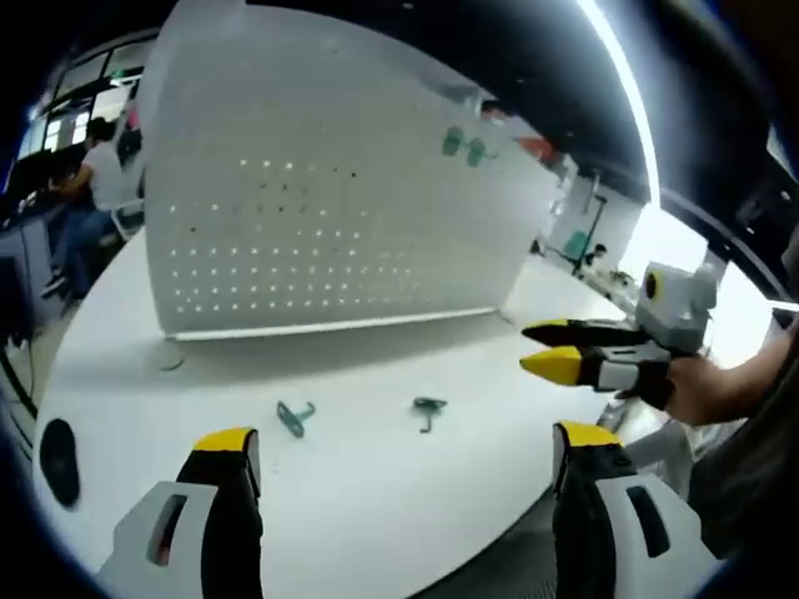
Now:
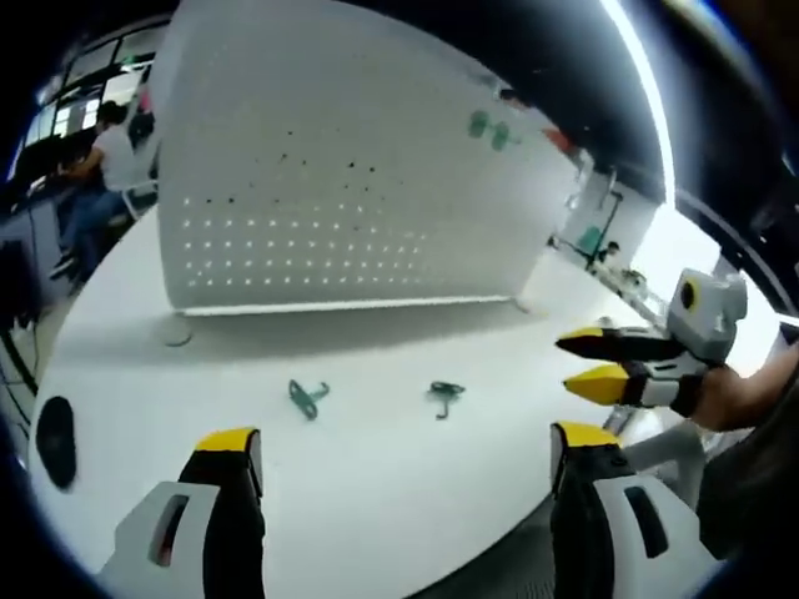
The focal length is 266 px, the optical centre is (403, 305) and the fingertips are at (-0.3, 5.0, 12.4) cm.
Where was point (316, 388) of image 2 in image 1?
[302, 409]
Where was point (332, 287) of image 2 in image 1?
[315, 310]
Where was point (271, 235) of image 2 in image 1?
[254, 262]
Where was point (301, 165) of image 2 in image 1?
[282, 189]
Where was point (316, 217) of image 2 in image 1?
[296, 244]
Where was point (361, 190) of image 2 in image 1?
[339, 213]
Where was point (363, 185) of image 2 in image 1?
[341, 208]
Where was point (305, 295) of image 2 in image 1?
[289, 318]
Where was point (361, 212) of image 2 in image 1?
[339, 236]
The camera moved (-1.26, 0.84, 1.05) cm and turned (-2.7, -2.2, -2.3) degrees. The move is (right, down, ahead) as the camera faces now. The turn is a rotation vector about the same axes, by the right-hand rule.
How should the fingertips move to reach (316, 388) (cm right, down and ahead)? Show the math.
In image 1: (302, 409)
Lens distortion: too large to triangulate
Estimated depth ≈ 26.3 cm
Right of the camera ≈ -9.2 cm
Down from the camera ≈ 8.9 cm
Offset = (right, down, depth) − fingertips = (-9.2, 8.9, 26.3) − (-0.3, 5.0, 12.4) = (-8.9, 3.9, 13.9) cm
Between the fingers? no
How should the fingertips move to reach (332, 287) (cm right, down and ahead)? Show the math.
In image 1: (315, 310)
Lens distortion: small
With the camera's turn undone = (315, 310) rotated by (2.7, 2.2, 2.3) degrees = (326, 294)
Shift in y = 294 − 287 = 7 px, too small to triangulate
Estimated depth ≈ 36.1 cm
Right of the camera ≈ -9.8 cm
Down from the camera ≈ -2.5 cm
Offset = (right, down, depth) − fingertips = (-9.8, -2.5, 36.1) − (-0.3, 5.0, 12.4) = (-9.5, -7.5, 23.7) cm
Between the fingers? no
